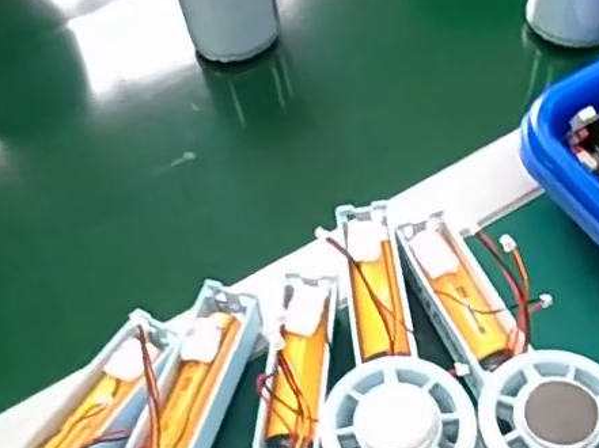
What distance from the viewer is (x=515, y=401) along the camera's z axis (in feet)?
0.930

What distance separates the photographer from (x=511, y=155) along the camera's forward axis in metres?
0.401

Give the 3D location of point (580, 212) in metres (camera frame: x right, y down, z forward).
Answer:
(0.132, -0.005, 0.357)

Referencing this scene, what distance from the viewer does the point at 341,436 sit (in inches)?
11.21

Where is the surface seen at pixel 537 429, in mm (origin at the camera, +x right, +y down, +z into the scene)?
(87, 75, 274)

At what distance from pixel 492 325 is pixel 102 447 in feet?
0.562

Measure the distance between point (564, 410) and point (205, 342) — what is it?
0.154 m

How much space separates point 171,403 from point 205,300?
0.169 feet

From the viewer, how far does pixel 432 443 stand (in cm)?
27.7

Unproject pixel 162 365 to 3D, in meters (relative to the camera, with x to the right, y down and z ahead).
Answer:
(-0.058, 0.062, 0.337)

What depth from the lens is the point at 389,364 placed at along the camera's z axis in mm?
300

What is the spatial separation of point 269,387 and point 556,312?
14.3 centimetres

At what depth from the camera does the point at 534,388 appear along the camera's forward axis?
0.284m

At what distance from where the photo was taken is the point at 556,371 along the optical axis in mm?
290

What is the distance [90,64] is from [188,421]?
0.898m

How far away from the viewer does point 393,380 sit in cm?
29.5

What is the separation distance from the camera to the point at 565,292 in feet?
1.193
